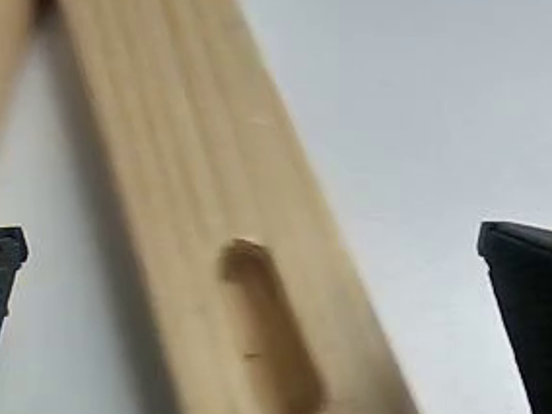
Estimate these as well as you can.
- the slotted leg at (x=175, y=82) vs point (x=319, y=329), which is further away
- The slotted leg at (x=175, y=82)
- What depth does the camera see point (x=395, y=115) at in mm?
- Approx. 136 millimeters
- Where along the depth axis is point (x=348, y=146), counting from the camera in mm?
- Approx. 133 millimeters
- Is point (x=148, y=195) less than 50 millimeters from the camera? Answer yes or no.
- No
